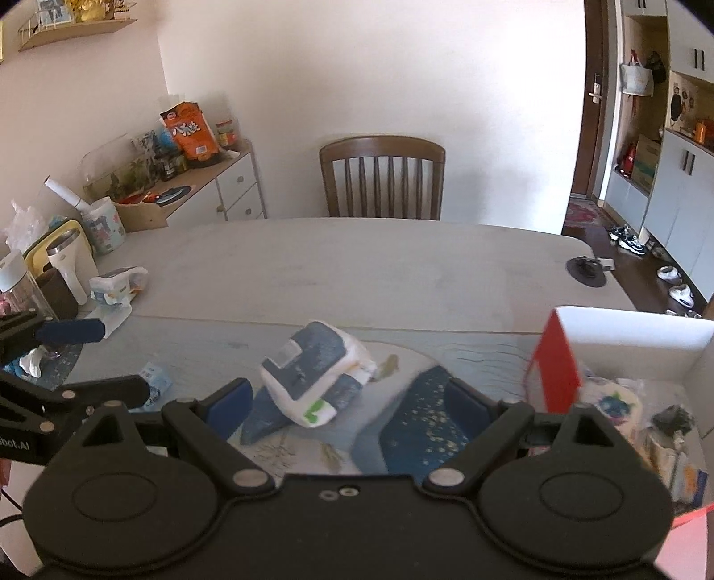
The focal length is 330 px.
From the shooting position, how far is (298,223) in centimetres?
65.9

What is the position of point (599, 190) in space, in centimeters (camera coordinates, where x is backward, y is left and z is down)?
(-227.6, -228.0, -105.4)

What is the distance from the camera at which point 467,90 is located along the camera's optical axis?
36.86 inches

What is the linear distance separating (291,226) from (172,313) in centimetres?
29.5

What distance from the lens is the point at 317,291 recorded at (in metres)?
0.49

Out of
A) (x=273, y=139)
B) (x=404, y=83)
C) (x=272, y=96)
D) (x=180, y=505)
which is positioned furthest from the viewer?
(x=273, y=139)

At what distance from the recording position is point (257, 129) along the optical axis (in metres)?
1.14

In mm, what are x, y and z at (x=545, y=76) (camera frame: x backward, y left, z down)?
(-817, -695, -814)

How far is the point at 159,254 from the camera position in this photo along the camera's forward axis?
637 mm

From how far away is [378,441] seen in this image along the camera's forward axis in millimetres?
305

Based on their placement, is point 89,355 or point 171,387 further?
point 89,355

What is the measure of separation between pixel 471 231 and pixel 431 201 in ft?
2.07

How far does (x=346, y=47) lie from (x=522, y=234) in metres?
0.89

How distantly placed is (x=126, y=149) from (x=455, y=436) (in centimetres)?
119.5

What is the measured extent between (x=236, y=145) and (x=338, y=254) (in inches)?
35.16

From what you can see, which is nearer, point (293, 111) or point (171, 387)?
point (171, 387)

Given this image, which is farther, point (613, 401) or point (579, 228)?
point (579, 228)

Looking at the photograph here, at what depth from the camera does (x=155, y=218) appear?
734 mm

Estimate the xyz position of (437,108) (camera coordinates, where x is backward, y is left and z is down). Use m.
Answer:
(-1.002, -0.312, -0.700)

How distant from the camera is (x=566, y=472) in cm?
5.1

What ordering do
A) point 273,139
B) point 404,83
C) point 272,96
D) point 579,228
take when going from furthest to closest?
point 579,228, point 273,139, point 272,96, point 404,83

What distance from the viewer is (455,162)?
1127mm

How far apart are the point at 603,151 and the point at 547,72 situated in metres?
2.06
